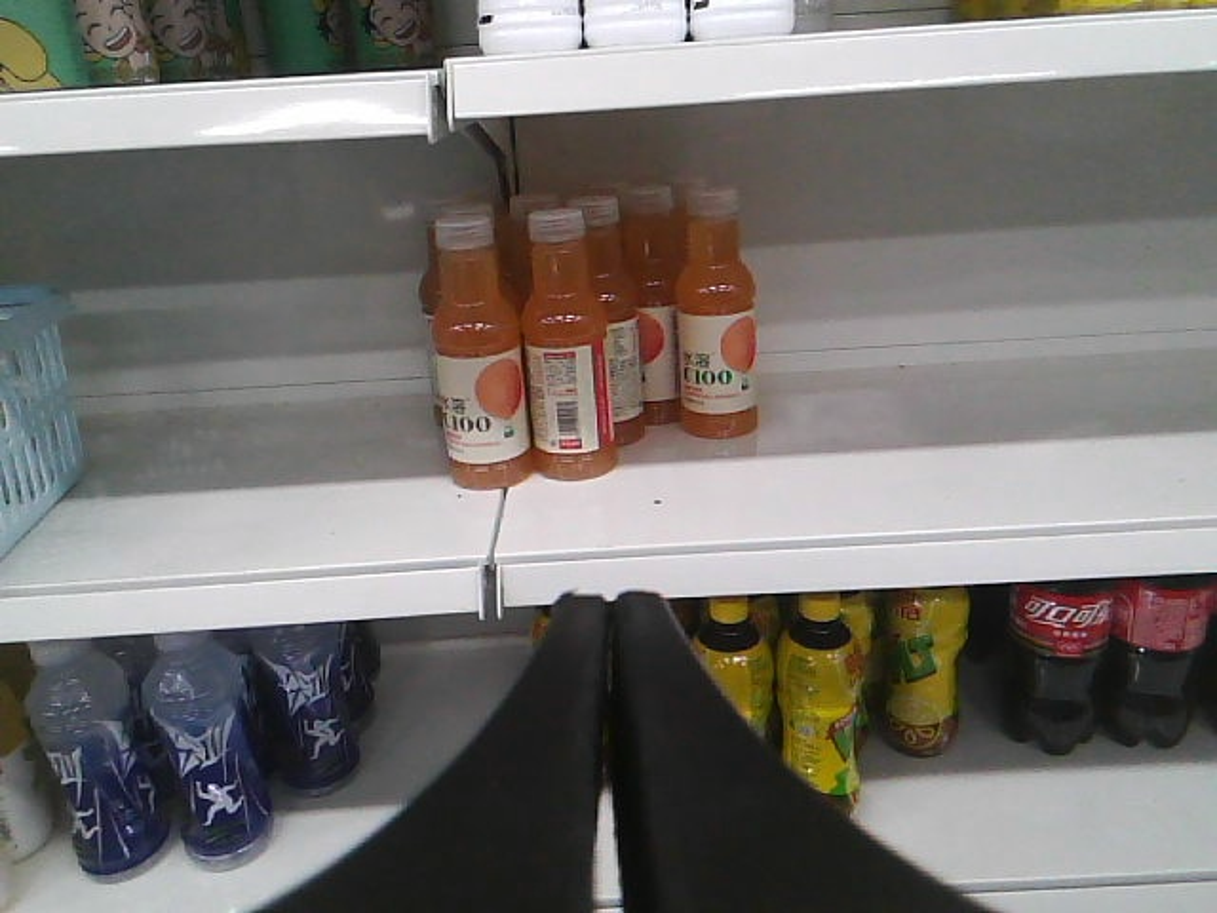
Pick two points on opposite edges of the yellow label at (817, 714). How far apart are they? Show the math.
Actual span: about 5.4 cm
Edge pixels: (782, 715), (854, 714)
Span in pixels = sqrt((854 - 782)^2 + (715 - 714)^2) = 72 px
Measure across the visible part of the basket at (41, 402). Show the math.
Actual span: about 17.1 cm
Edge pixels: (41, 288), (41, 518)
Span in pixels = 518 - 288 = 230 px
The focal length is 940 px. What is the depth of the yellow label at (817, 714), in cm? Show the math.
Distance from the camera = focal length * actual span / span in pixels = 940 * 5.4 / 72 = 70.5 cm
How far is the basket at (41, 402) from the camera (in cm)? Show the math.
Distance from the camera = focal length * actual span / span in pixels = 940 * 17.1 / 230 = 69.9 cm
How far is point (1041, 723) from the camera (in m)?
0.82
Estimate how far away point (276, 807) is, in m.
0.82
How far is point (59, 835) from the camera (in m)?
0.80
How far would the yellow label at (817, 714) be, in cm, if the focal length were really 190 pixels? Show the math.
Distance from the camera = focal length * actual span / span in pixels = 190 * 5.4 / 72 = 14.2 cm
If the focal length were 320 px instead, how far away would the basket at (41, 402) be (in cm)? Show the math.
Distance from the camera = focal length * actual span / span in pixels = 320 * 17.1 / 230 = 23.8 cm
